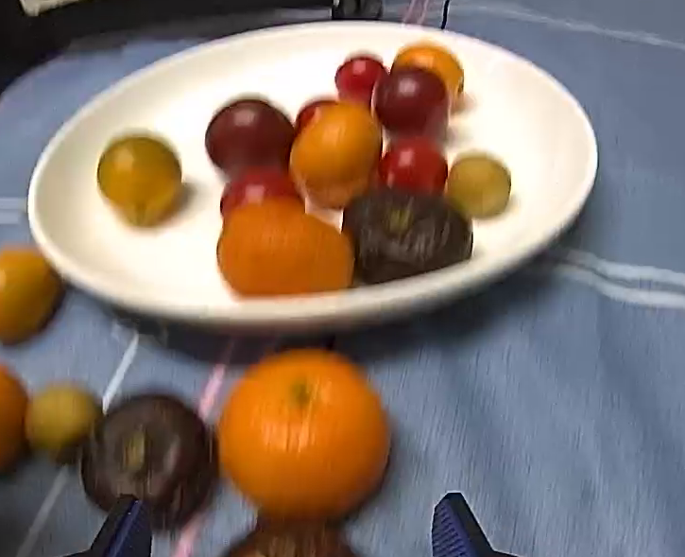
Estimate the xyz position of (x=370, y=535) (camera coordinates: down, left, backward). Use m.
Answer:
(0.068, -0.008, -0.144)

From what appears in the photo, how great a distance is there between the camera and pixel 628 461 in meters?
0.151

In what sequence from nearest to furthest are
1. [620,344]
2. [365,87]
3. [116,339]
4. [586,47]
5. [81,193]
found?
[620,344], [116,339], [81,193], [365,87], [586,47]

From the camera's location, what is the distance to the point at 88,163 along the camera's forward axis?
0.894ft

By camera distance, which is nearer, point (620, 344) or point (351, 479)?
point (351, 479)

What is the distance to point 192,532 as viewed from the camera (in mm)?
150

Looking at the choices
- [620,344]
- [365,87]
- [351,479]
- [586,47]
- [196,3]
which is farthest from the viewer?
[196,3]

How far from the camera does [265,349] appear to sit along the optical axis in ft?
0.647

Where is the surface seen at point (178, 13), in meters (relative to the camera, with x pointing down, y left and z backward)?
(-0.222, 0.129, -0.432)

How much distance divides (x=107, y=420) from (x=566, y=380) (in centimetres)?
14.4

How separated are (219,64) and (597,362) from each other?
0.898ft

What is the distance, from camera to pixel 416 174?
0.743 feet

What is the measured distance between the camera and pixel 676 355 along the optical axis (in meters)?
0.178

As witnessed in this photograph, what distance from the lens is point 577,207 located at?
19.1 centimetres

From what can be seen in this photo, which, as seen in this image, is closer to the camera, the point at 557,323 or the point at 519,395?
the point at 519,395

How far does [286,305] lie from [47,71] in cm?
44.8

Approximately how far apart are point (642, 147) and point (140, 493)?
0.940ft

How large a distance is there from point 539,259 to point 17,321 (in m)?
0.207

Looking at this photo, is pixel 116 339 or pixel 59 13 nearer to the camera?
pixel 116 339

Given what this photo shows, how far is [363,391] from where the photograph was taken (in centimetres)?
14.2

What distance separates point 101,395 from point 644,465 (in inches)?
7.10

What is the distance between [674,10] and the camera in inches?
17.75

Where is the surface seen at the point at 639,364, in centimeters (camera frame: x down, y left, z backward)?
(2.6, -10.1, -17.7)
